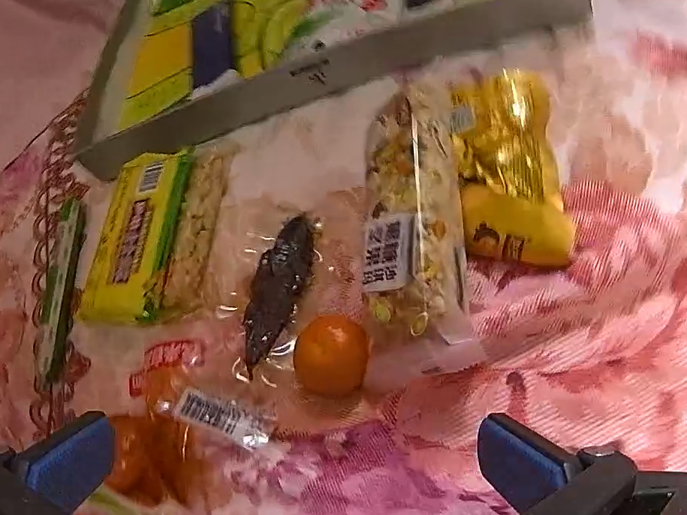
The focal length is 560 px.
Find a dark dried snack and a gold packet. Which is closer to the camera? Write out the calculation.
Dark dried snack: pixel (278, 283), depth ≈ 27.1 cm
Gold packet: pixel (507, 171), depth ≈ 23.4 cm
Comparison: 23.4 < 27.1
Answer: gold packet
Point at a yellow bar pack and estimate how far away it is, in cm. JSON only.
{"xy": [146, 239], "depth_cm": 29.4}
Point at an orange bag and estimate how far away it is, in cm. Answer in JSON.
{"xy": [155, 456], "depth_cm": 25.5}
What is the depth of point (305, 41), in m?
0.325
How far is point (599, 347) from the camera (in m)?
0.197
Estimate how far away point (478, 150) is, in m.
0.249
